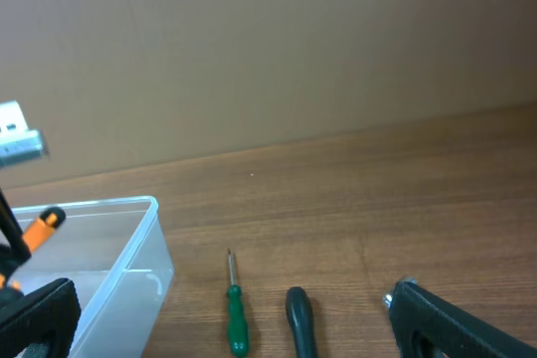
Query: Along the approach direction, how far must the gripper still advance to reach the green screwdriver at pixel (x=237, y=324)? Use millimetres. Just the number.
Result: 131
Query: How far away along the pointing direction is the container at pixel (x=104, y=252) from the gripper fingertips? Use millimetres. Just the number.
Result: 239
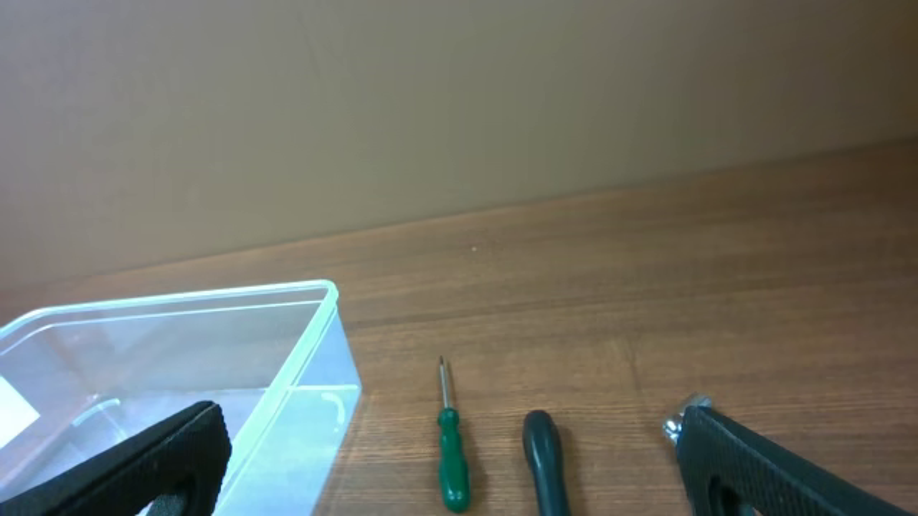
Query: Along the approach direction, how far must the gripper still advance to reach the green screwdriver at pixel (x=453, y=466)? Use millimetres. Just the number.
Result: 131
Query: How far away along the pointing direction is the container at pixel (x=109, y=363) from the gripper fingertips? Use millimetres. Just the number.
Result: 263
